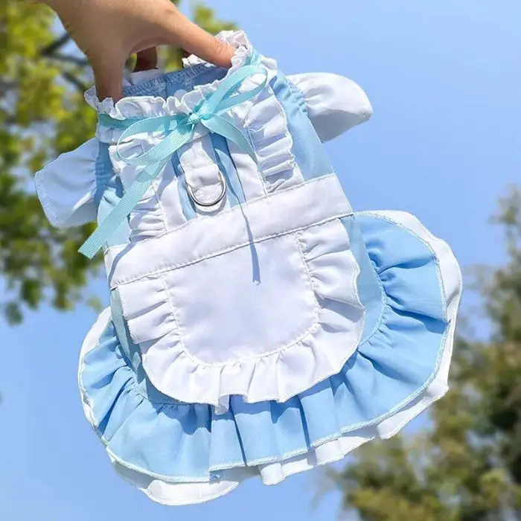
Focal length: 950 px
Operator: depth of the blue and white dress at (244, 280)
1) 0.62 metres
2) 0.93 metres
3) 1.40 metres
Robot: 1)
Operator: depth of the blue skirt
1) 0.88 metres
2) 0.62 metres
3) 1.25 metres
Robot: 2)
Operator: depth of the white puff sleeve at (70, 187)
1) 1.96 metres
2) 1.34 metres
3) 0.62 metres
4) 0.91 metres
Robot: 3)
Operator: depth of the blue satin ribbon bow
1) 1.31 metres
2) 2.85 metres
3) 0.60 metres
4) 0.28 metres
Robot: 3)
